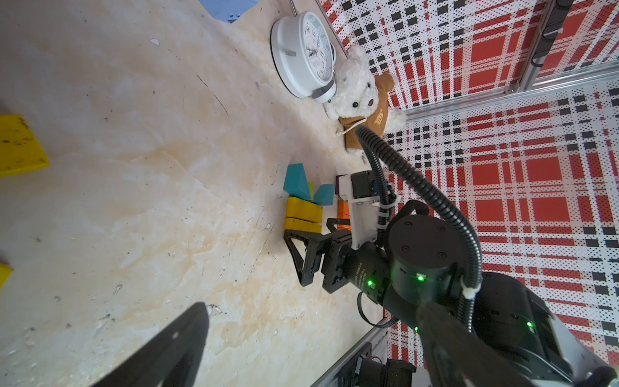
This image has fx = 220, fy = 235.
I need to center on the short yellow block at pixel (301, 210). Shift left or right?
To reach the short yellow block at pixel (301, 210), the hand has to go left.

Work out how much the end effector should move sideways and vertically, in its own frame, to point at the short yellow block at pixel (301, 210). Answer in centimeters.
Aligning the claw with the short yellow block at pixel (301, 210) in the gripper's frame takes 1.7 centimeters to the left and 9.9 centimeters down.

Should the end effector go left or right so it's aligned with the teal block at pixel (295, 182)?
The teal block at pixel (295, 182) lies to the gripper's left.

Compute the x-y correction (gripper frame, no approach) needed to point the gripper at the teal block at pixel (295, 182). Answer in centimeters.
Aligning the claw with the teal block at pixel (295, 182) in the gripper frame takes 2.6 centimeters to the left and 5.1 centimeters down.

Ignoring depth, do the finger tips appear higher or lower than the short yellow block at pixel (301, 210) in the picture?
The finger tips are lower in the picture.

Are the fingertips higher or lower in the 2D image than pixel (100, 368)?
In the 2D image, the fingertips appear higher than pixel (100, 368).

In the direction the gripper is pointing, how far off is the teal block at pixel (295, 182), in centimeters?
Counting only the direction the gripper points, the teal block at pixel (295, 182) is ahead of the jaw tips by 24.3 centimeters.

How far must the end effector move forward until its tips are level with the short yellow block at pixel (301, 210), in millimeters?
Only counting the approach direction, the short yellow block at pixel (301, 210) is forward of the fingertip plane by 243 millimeters.

